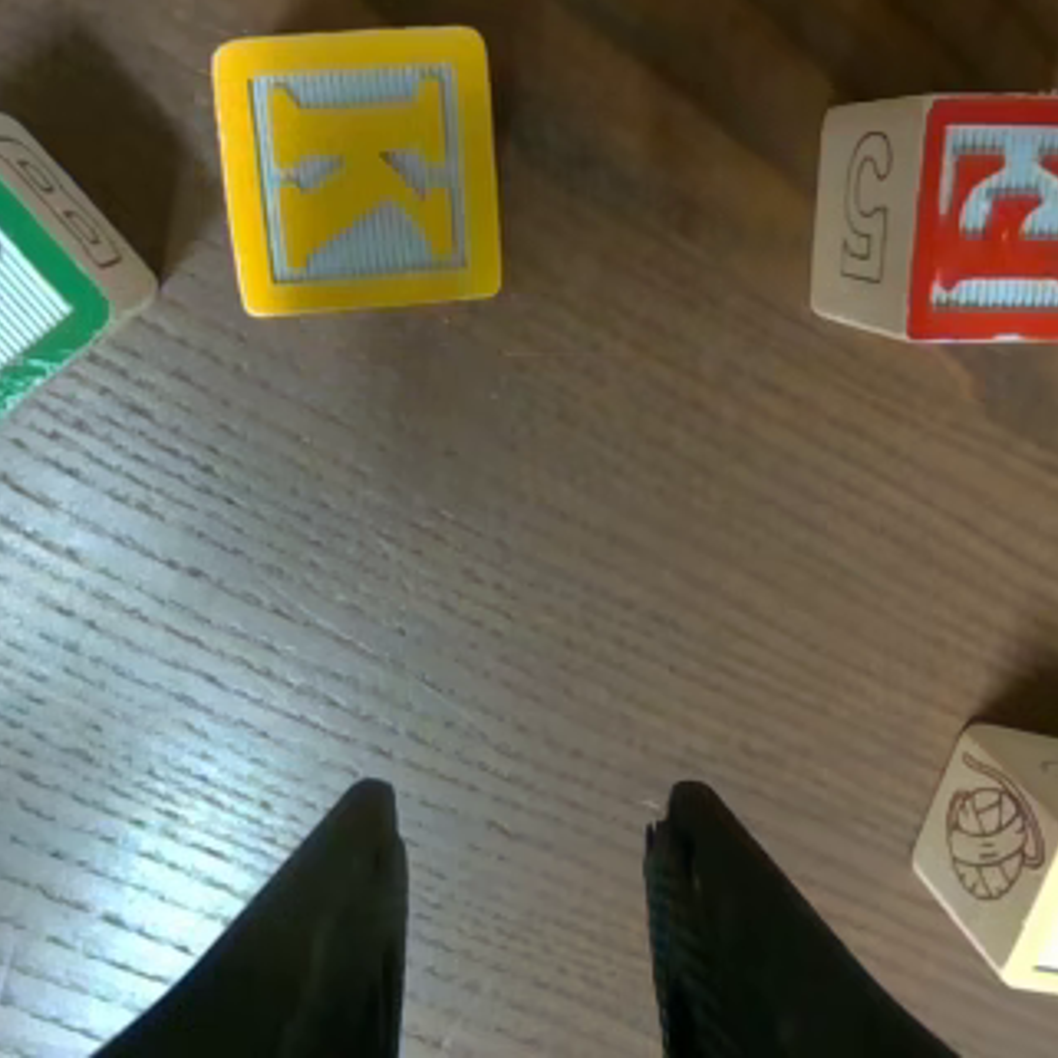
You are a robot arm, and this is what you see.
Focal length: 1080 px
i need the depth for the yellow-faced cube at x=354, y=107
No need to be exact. Approximately 0.12 m.
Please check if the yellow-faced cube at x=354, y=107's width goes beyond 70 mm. No.
